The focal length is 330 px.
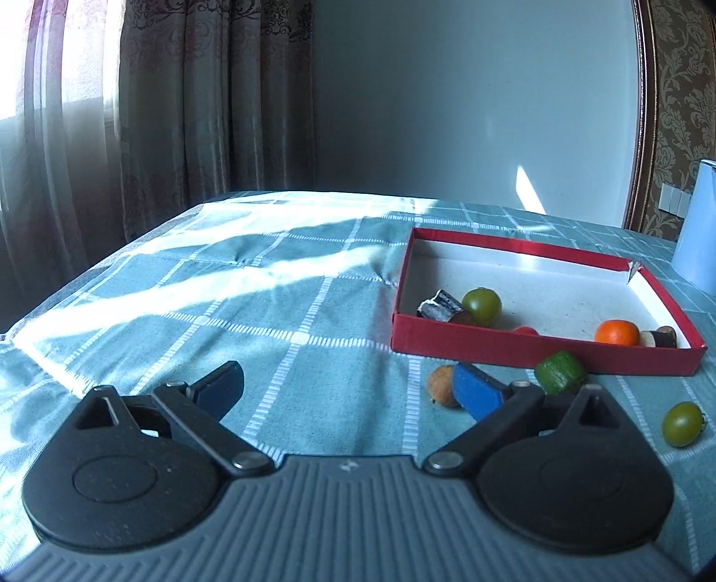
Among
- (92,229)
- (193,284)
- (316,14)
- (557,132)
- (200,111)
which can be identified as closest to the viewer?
(193,284)

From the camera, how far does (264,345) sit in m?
0.24

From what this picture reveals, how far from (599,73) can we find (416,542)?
4.215ft

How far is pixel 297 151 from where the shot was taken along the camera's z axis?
4.059ft

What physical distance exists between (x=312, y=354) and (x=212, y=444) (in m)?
0.17

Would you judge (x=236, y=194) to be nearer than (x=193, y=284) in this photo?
No

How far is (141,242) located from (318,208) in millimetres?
298

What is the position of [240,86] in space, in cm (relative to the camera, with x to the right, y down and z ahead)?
(-32.6, -59.4, 83.8)

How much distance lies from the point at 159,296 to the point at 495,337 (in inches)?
11.89

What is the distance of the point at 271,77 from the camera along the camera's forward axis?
1.00 meters

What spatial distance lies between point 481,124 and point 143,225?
109.6cm

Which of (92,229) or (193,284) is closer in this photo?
(193,284)

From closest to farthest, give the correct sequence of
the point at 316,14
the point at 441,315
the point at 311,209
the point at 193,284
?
the point at 441,315 < the point at 193,284 < the point at 311,209 < the point at 316,14

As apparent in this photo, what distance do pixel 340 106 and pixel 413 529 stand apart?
52.58 inches

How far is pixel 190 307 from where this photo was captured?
11.07 inches

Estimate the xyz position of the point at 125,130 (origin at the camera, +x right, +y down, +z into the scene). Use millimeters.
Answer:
(-521, -360, 589)

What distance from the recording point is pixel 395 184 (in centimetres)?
120.6

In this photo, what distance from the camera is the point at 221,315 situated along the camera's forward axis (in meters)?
0.27

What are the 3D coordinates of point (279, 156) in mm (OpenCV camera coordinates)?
(-259, -471, 1150)

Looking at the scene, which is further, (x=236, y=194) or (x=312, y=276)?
(x=236, y=194)

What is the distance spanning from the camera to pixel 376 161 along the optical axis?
1200 millimetres

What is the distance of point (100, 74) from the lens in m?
0.50

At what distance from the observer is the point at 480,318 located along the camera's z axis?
0.24 metres
